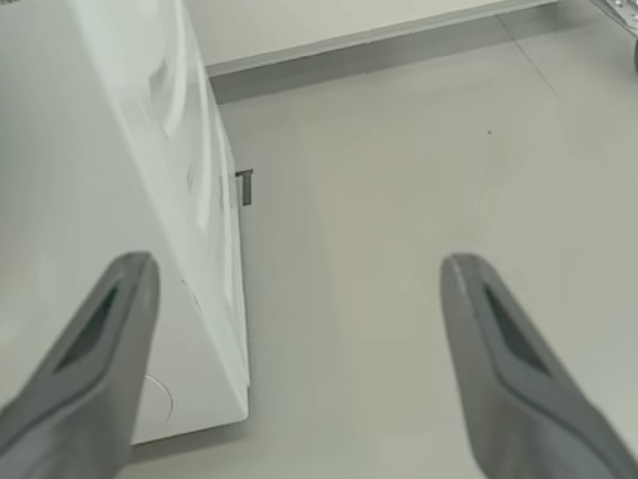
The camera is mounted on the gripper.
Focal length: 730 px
Is distance camera to point (x=53, y=72) smaller than 27in?
(A) Yes (B) No

(A) Yes

how far away is point (x=223, y=39) from the camera in this shot
(A) 116.9in (B) 202.3in (C) 67.6in (D) 39.1in

(D) 39.1in

How far is point (x=223, y=39) from point (x=395, y=230)?
(A) 15.6in (B) 26.0in

(A) 15.6in

Between point (x=374, y=363) and point (x=540, y=103), what's closest to the camera?
(A) point (x=374, y=363) (B) point (x=540, y=103)

(A) point (x=374, y=363)

Estimate the distance from the camera to point (x=609, y=277).
(A) 27.4in (B) 16.8in

(A) 27.4in

